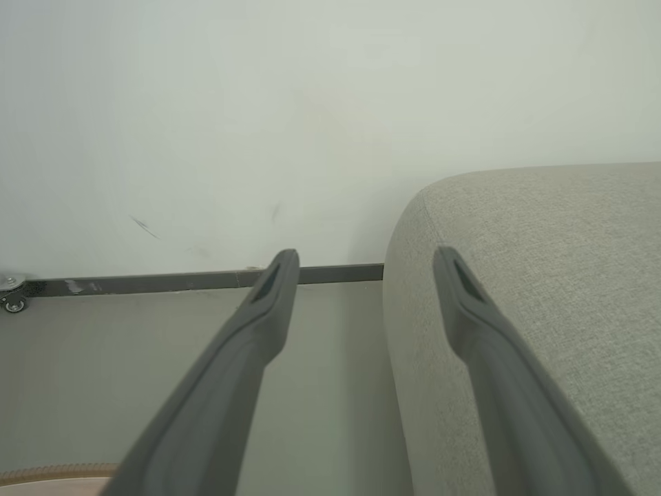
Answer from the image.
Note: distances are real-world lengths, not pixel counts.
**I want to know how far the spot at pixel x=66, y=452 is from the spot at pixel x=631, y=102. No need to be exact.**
1.10 meters.

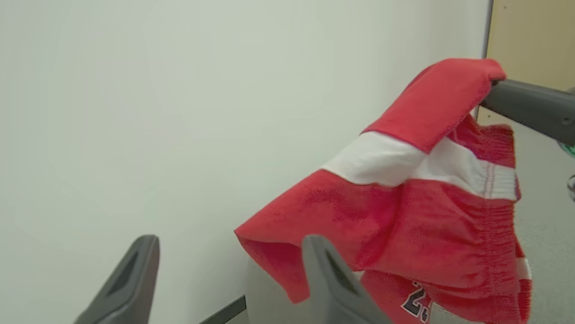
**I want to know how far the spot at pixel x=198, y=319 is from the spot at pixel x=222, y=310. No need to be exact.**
0.08 meters.

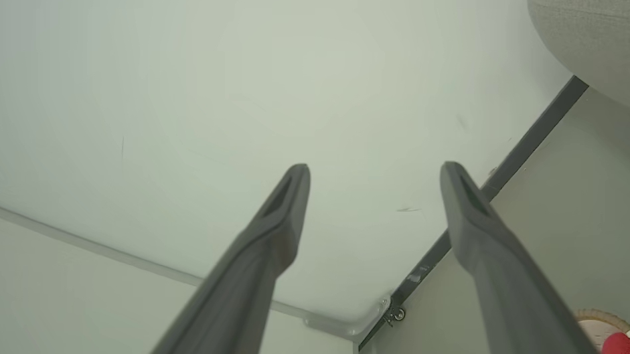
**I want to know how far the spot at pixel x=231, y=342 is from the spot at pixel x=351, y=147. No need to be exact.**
0.75 meters.

